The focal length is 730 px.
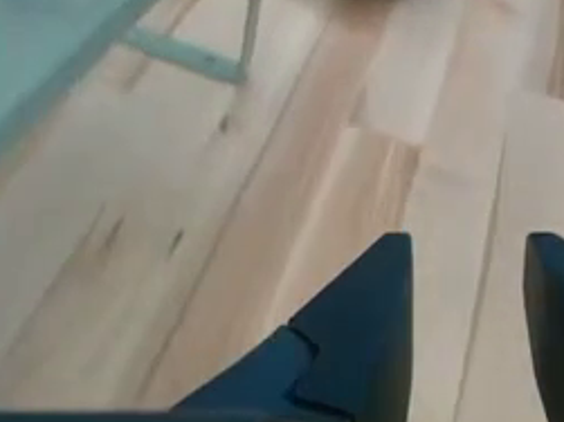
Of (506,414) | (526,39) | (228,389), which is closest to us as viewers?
(228,389)

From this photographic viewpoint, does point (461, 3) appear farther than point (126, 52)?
Yes

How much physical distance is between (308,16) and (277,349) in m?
0.402

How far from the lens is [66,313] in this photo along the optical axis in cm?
31.5

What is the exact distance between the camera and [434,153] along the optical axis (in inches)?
15.36

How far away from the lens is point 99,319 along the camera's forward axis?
1.033ft

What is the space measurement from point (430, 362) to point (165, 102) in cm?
19.2

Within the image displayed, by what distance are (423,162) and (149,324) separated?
0.162 metres

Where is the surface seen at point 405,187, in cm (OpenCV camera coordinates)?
(6.4, -1.2, 37.3)

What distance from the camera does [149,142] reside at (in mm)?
375

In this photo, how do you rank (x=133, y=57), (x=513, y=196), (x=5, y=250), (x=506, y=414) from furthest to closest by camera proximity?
(x=133, y=57)
(x=513, y=196)
(x=5, y=250)
(x=506, y=414)

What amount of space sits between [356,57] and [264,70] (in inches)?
2.28

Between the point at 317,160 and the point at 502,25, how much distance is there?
7.35 inches

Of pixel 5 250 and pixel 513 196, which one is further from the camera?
pixel 513 196

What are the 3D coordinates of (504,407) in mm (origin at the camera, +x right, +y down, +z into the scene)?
(94, 83, 304)

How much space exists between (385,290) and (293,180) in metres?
0.285

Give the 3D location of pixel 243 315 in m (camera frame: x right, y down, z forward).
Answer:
(-0.015, 0.044, 0.321)

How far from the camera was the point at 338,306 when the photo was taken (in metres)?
0.081

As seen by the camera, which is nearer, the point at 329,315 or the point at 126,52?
the point at 329,315

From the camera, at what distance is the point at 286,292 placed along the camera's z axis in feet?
1.080

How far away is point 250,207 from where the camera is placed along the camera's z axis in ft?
1.169

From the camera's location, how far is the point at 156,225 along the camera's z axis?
0.345 m

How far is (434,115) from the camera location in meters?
0.408
